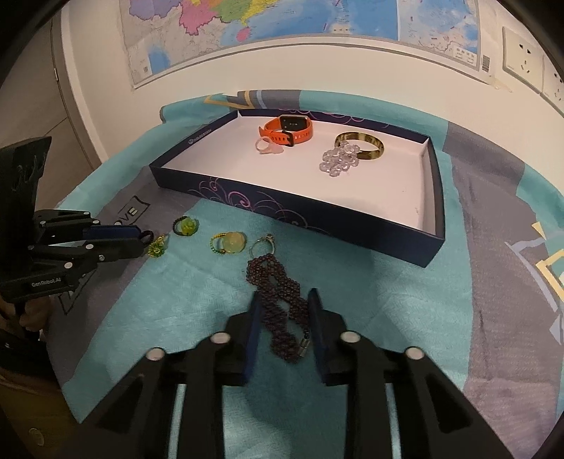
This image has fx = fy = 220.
1. how far away is the spot at pixel (258, 329) from the camera in this shot
A: 52 millimetres
B: 93 millimetres
B
2. Do you think the spot at pixel (121, 227) or the spot at pixel (268, 170) is closer to the camera?
A: the spot at pixel (268, 170)
B: the spot at pixel (121, 227)
B
3. Is the spot at pixel (292, 411) further back in the scene than the spot at pixel (151, 221)?
A: Yes
B: No
B
4. Camera-to-spot at pixel (423, 292) range?
A: 316 millimetres
B: 122 millimetres
C: 76 millimetres
D: 197 millimetres
B
5. Estimate the camera's range to the spot at pixel (366, 132).
A: 244 millimetres
B: 735 millimetres
C: 424 millimetres
D: 141 millimetres
A
